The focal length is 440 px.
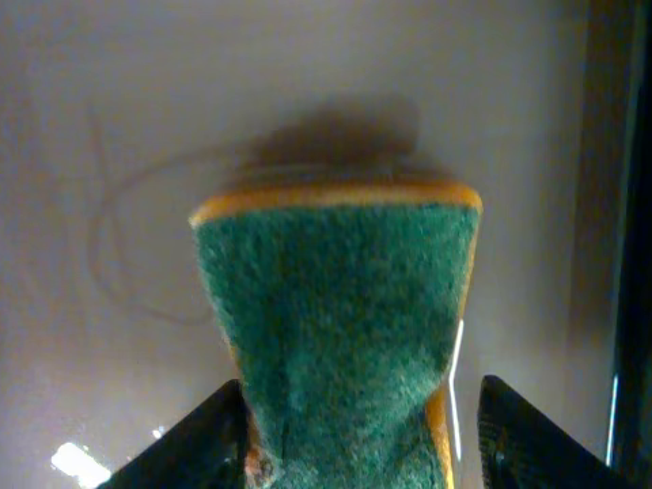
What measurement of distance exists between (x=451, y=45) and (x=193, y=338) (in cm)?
9.0

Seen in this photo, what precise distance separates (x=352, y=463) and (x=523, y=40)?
9.5cm

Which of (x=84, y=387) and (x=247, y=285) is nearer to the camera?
(x=247, y=285)

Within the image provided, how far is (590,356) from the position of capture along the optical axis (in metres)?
0.11

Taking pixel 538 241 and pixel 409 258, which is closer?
pixel 409 258

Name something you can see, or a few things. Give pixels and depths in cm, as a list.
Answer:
- green sponge (337, 313): 8.0 cm

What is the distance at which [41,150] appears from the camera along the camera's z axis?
0.10 metres

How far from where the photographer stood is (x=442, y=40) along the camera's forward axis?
0.09 metres

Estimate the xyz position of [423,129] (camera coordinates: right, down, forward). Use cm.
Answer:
(2.2, -2.6, 9.7)

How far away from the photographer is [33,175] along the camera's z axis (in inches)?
4.09

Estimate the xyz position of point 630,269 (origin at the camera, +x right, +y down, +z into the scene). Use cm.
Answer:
(7.2, 0.6, 9.8)

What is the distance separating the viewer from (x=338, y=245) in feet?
0.25

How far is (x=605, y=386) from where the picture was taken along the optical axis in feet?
0.35

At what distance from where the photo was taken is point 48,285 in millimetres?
109

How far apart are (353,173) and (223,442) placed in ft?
0.20

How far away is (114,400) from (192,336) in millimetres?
27

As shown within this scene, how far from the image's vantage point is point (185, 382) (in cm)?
11.3
